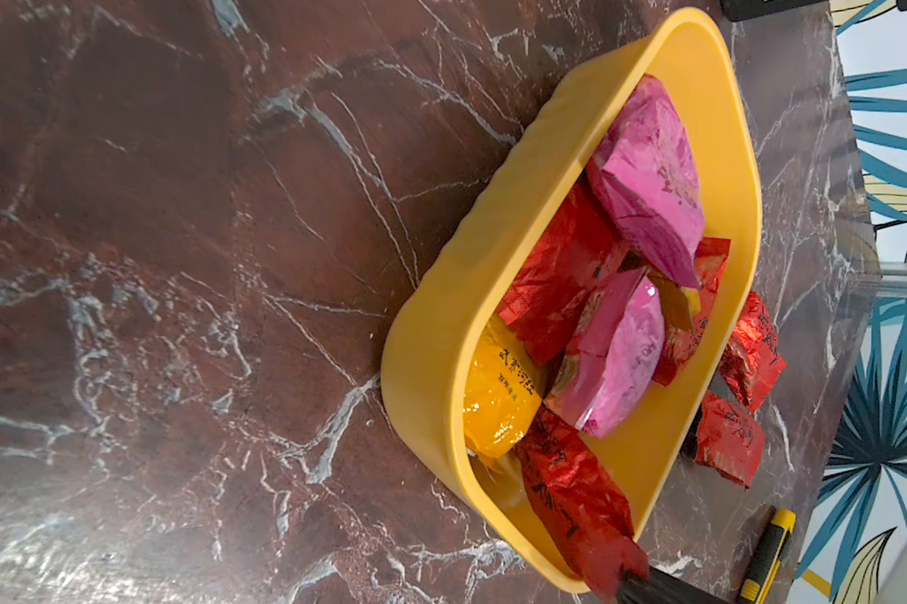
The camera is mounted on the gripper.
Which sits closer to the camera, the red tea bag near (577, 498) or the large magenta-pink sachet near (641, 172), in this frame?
the large magenta-pink sachet
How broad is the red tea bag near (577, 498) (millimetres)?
33 millimetres
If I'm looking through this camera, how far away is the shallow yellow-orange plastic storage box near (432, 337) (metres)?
0.200 metres
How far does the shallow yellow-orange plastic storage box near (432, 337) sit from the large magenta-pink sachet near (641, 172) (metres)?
0.093 metres
